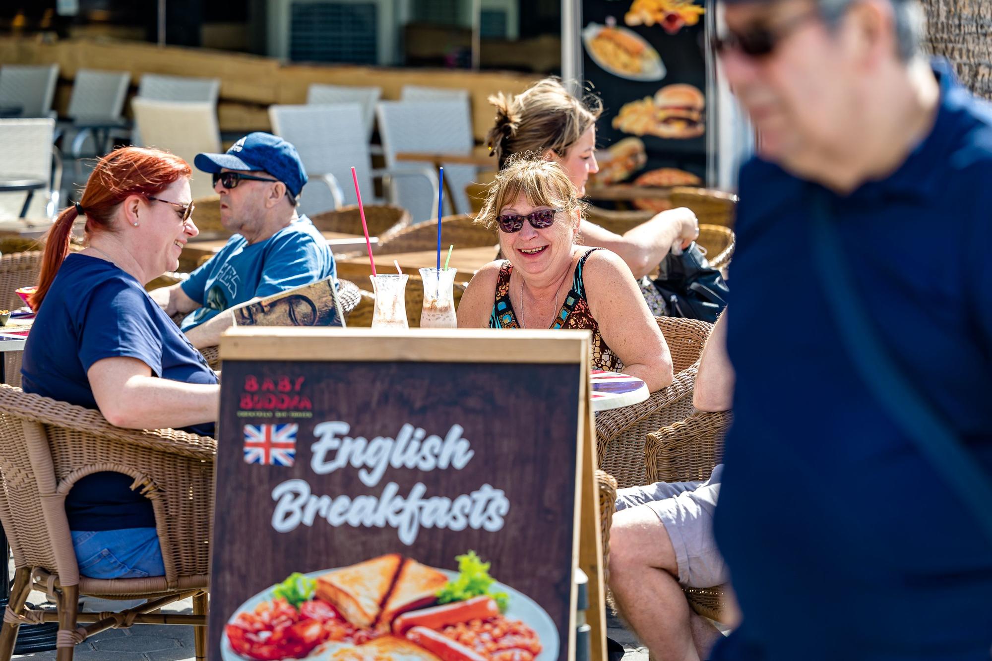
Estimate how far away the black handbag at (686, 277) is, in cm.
709.0
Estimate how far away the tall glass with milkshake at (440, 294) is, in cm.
501.2
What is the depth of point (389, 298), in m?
4.97
